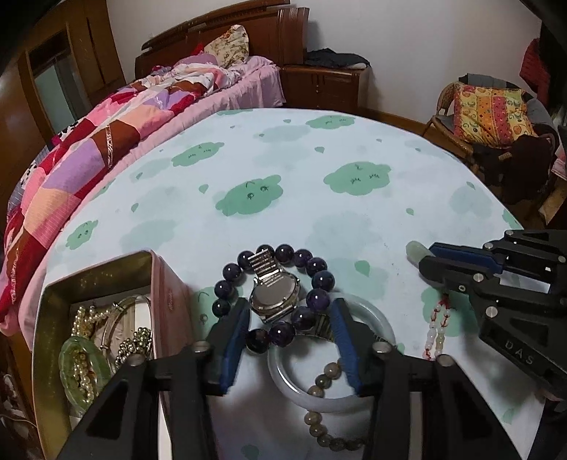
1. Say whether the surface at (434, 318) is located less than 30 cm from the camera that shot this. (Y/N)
Y.
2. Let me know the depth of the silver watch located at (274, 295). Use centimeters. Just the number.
13.0
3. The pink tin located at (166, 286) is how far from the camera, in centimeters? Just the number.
12.3
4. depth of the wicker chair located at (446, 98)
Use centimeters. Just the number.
73.8
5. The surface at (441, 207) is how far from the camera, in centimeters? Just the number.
17.5
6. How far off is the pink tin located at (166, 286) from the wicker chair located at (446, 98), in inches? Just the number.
49.5
